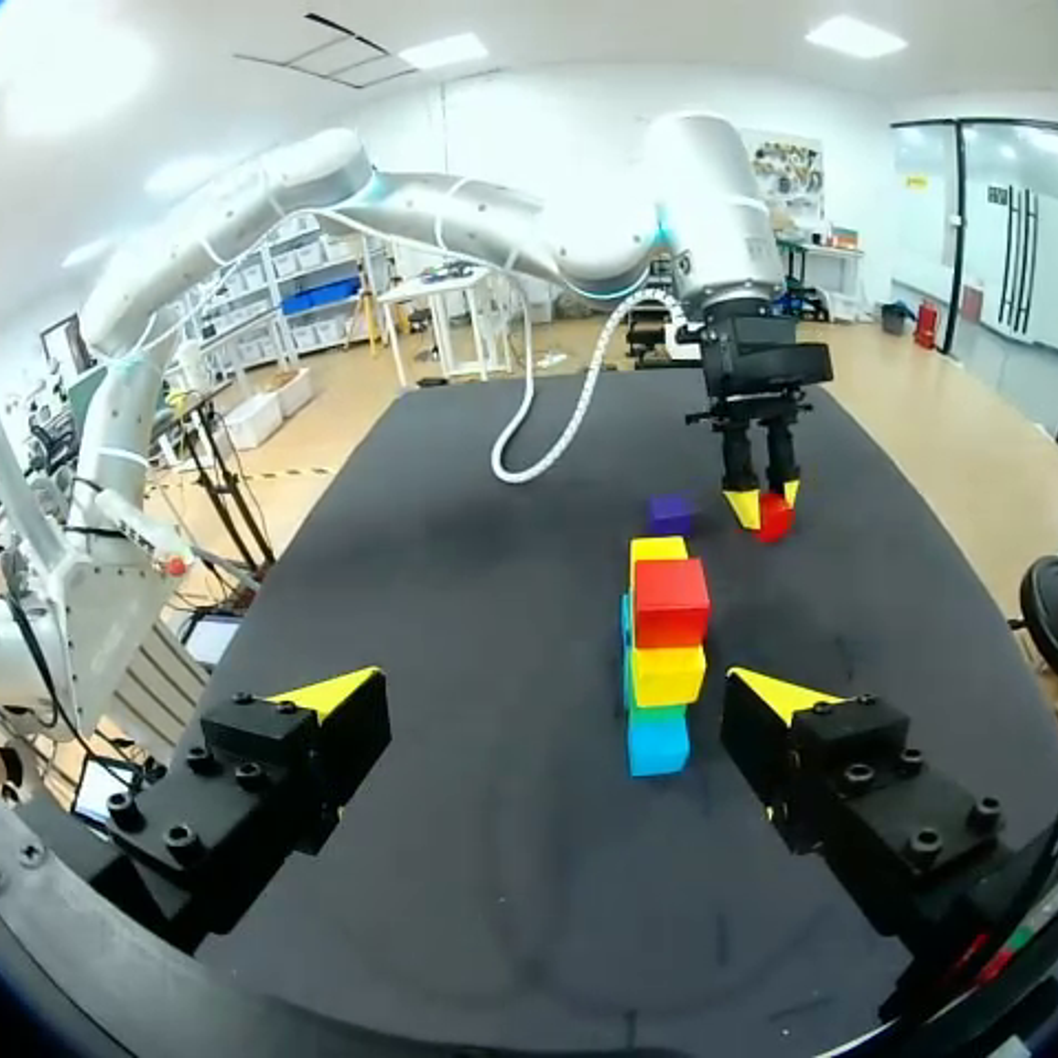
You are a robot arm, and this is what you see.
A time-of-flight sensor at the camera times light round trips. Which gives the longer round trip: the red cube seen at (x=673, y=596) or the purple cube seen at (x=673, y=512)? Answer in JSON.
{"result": "the purple cube"}
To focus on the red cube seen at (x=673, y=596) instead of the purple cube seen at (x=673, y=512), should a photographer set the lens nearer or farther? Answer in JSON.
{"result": "nearer"}
